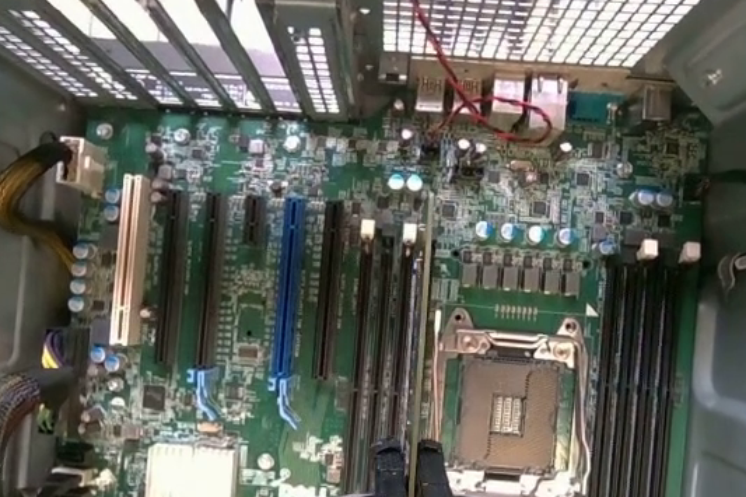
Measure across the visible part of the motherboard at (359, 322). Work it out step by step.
Physical span: about 30.7 cm
Endpoints: (90, 332), (693, 310)
Span in pixels = sqrt((693 - 90)^2 + (332 - 310)^2) = 603 px
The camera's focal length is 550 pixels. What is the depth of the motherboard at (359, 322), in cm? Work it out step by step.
Depth = focal length * physical span / span in pixels = 550 * 30.7 / 603 = 28.0 cm
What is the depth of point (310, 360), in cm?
28.3
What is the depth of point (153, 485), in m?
0.27
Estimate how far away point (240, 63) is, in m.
0.22
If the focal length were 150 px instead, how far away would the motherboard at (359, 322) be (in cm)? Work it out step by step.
Depth = focal length * physical span / span in pixels = 150 * 30.7 / 603 = 7.6 cm
